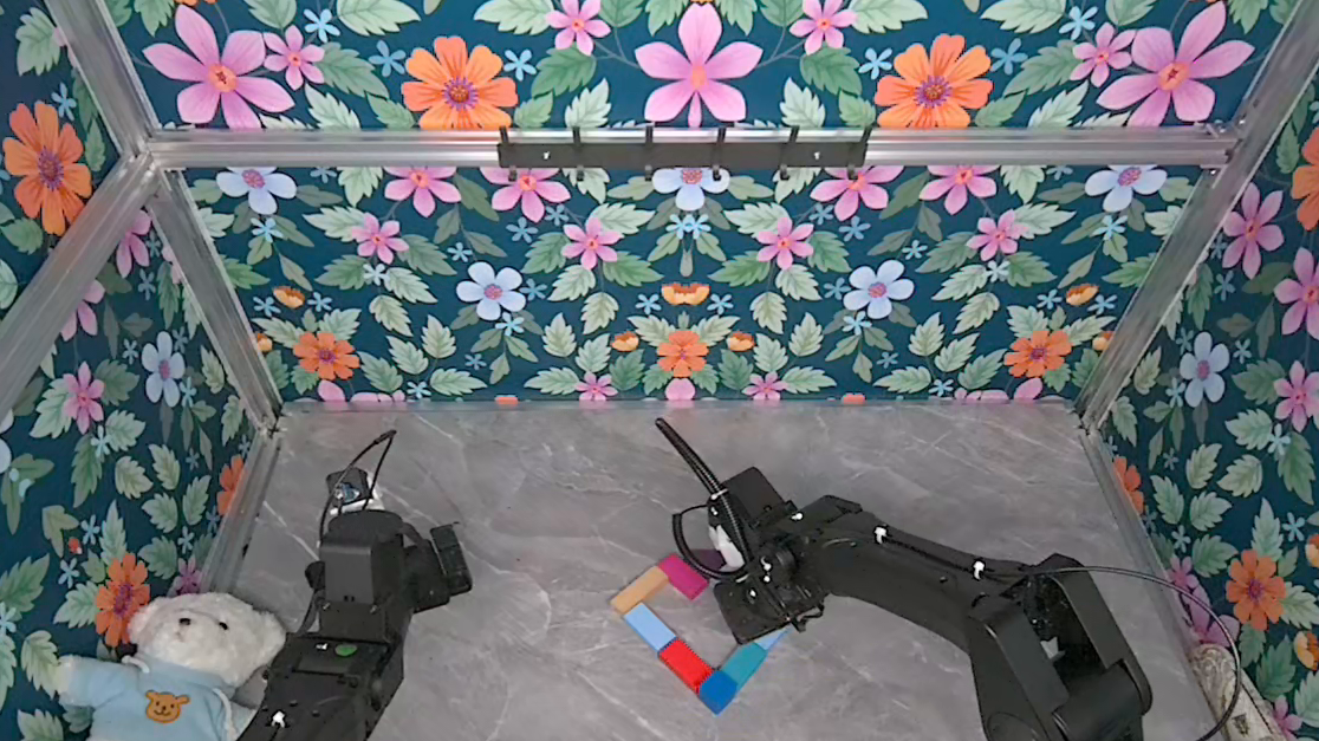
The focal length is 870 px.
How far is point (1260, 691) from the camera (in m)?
0.939
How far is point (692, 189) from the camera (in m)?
1.008
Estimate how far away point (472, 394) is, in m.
1.249
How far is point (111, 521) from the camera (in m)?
0.937
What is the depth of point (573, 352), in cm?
119.4
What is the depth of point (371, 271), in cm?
109.1
